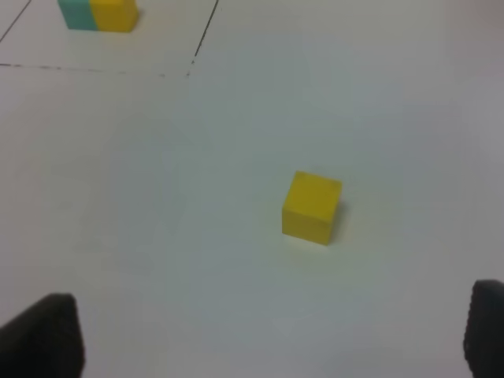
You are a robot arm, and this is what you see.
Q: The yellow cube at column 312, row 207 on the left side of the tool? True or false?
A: False.
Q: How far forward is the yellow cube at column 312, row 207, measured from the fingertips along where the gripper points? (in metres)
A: Approx. 0.24 metres.
